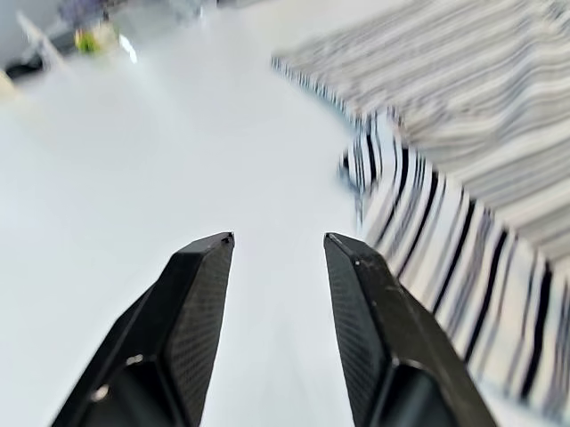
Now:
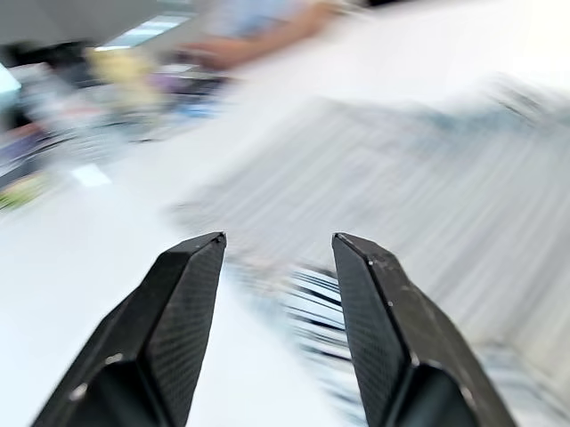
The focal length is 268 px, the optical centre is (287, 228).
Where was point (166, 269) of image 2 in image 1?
on the gripper
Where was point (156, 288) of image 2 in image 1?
on the gripper
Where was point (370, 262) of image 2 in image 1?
on the gripper
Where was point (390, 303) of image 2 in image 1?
on the gripper
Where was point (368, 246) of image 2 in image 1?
on the gripper
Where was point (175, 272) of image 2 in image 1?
on the gripper
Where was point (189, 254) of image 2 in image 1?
on the gripper
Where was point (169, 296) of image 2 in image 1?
on the gripper
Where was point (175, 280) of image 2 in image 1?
on the gripper
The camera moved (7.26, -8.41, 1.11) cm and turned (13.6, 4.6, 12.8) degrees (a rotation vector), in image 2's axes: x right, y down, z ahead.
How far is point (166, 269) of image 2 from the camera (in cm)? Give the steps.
In image 1: it moves with the camera, so can't triangulate
Depth by eye ≈ 6.8 cm
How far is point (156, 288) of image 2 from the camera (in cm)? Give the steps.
In image 1: it moves with the camera, so can't triangulate
Depth by eye ≈ 6.2 cm
